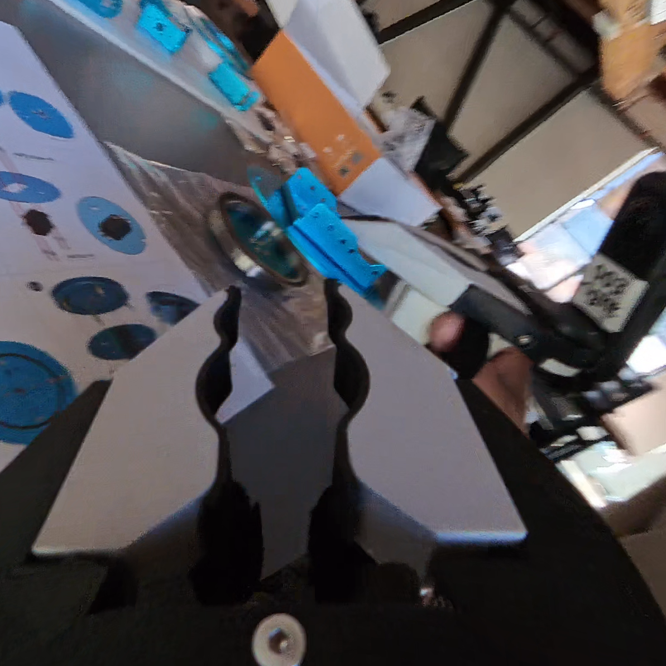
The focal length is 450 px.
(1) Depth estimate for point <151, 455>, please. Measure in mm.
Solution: 74
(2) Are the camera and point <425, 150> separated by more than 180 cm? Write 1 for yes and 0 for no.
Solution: 1
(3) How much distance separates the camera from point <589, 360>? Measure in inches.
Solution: 9.6
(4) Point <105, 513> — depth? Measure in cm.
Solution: 6.4
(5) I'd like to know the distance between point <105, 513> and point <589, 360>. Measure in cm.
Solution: 24.1
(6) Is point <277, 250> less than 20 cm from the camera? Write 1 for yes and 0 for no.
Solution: 0
